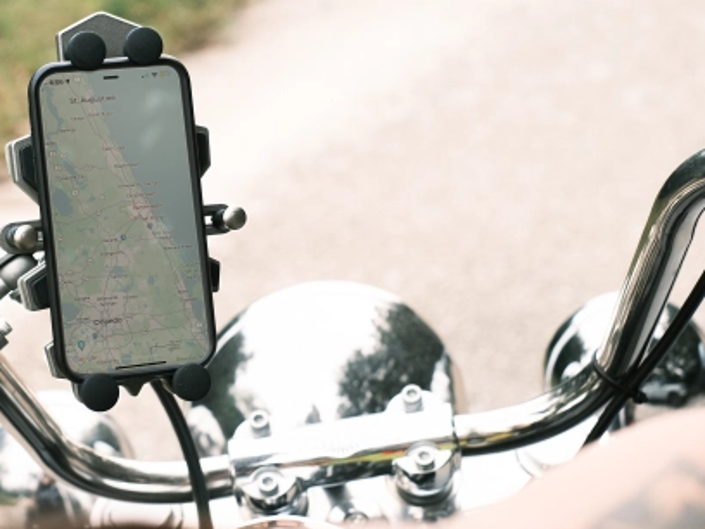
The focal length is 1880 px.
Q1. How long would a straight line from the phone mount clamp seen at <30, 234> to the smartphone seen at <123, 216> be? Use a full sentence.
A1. As the crow flies, the phone mount clamp seen at <30, 234> to the smartphone seen at <123, 216> is 4.4 centimeters.

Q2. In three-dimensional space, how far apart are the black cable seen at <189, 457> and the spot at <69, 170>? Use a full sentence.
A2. The real-world distance between the black cable seen at <189, 457> and the spot at <69, 170> is approximately 16.1 centimeters.

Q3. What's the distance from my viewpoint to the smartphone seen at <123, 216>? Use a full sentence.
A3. The camera is separated from the smartphone seen at <123, 216> by 86.6 centimeters.

